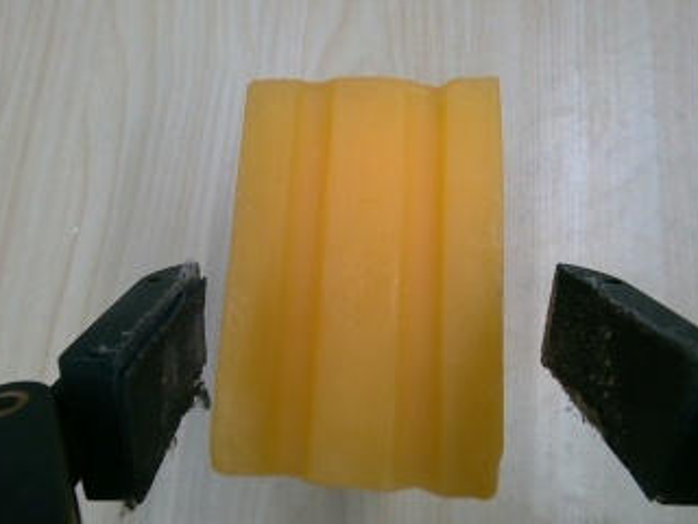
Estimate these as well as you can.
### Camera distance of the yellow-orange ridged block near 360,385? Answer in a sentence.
It's 0.113 metres away.

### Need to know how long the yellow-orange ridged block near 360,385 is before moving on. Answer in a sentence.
It's 0.104 metres long.

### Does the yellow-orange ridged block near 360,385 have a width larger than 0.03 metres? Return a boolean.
True

